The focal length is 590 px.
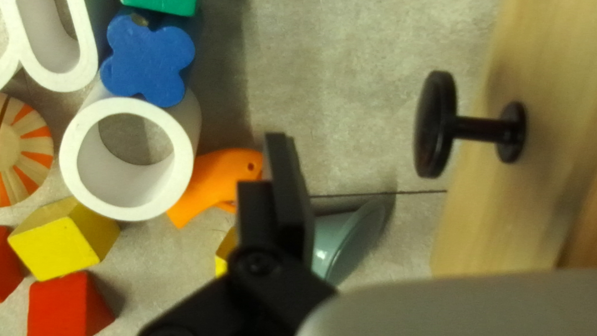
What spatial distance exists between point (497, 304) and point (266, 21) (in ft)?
0.70

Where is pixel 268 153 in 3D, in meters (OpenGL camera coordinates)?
(-0.007, 0.003, -0.136)

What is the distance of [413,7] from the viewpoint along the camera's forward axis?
0.27 metres

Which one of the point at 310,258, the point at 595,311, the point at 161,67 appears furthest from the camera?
the point at 161,67

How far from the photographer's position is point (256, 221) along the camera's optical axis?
0.12m

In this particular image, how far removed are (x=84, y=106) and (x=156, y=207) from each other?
0.06 m

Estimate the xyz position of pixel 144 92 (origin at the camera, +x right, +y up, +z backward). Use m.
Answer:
(-0.065, 0.032, -0.246)

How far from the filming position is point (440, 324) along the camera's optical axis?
79 millimetres

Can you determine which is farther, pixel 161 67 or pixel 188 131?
pixel 188 131

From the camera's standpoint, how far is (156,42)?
0.23 meters

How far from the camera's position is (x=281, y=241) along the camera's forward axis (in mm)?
114

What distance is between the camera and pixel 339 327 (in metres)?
0.08

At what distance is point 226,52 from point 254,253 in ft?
0.61

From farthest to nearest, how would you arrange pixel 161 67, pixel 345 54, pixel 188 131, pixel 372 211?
pixel 372 211
pixel 345 54
pixel 188 131
pixel 161 67

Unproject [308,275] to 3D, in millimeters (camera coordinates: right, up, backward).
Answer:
(1, -19, -105)

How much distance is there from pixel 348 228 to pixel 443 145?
0.434 feet

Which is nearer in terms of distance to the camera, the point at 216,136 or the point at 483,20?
the point at 483,20

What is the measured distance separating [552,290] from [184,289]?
0.30 metres

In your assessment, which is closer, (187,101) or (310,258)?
(310,258)

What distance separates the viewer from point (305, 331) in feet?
0.27

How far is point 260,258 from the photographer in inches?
4.29

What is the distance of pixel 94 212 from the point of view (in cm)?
30.5
